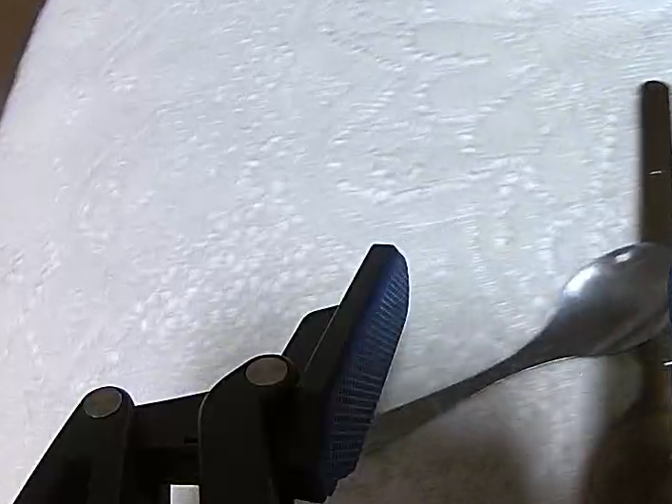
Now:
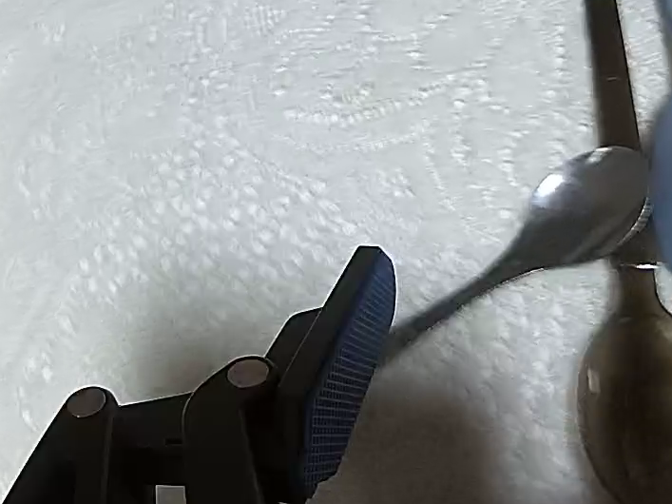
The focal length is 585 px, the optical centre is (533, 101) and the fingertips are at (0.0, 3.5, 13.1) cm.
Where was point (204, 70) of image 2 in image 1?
[267, 135]
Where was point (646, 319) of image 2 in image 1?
[661, 413]
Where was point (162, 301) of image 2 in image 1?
[208, 349]
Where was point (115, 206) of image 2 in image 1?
[172, 256]
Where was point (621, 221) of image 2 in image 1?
[648, 316]
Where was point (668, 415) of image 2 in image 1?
out of view
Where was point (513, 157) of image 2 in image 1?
[553, 246]
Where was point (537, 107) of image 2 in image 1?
[581, 198]
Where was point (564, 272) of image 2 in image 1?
[588, 363]
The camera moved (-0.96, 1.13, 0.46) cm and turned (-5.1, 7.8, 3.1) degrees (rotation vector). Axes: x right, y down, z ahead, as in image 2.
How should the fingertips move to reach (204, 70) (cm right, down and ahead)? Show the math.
Same point in image 1: (267, 135)
Lens distortion: too large to triangulate
Depth by eye ≈ 16.7 cm
Right of the camera ≈ -10.6 cm
Down from the camera ≈ -1.0 cm
From the fingertips = (right, down, depth) - fingertips = (-10.6, -1.0, 16.7) - (0.0, 3.5, 13.1) = (-10.6, -4.5, 3.6) cm
Between the fingers? no
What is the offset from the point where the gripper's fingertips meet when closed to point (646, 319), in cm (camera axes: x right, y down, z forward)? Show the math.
Same point in image 1: (661, 413)
Lens distortion: too large to triangulate
Depth by eye ≈ 13.4 cm
Right of the camera ≈ 2.8 cm
Down from the camera ≈ 5.3 cm
From the fingertips = (right, down, depth) - fingertips = (2.8, 5.3, 13.4) - (0.0, 3.5, 13.1) = (2.8, 1.8, 0.3) cm
Between the fingers? no
